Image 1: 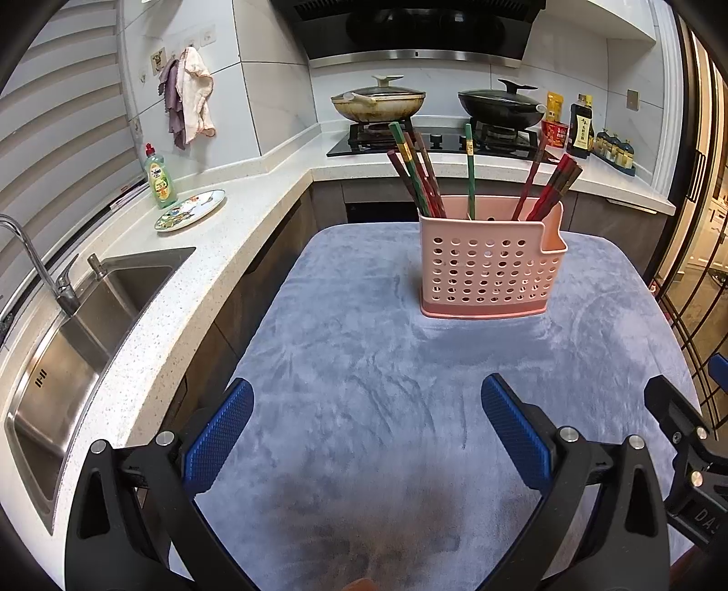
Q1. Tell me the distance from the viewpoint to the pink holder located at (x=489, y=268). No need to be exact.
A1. About 12 inches from the camera.

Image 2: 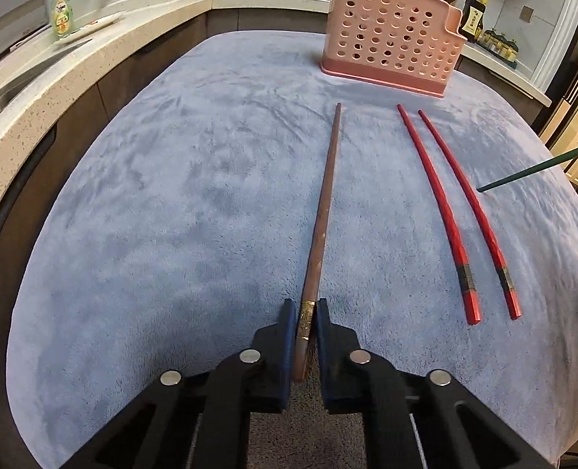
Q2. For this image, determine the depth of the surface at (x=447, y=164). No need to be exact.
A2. 8 inches from the camera.

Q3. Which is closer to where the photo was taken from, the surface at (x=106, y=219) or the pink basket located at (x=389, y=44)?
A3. The surface at (x=106, y=219) is closer to the camera.

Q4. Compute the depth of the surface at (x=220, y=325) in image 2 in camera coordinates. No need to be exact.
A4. That's 5 inches.

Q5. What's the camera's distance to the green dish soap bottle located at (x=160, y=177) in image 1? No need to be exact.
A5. Close to 25 inches.

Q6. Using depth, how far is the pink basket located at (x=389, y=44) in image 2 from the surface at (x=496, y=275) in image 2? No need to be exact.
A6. They're about 11 inches apart.

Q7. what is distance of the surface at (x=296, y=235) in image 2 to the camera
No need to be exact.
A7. About 6 inches.

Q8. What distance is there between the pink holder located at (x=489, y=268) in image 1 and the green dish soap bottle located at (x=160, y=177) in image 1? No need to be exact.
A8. Straight line: 36 inches.

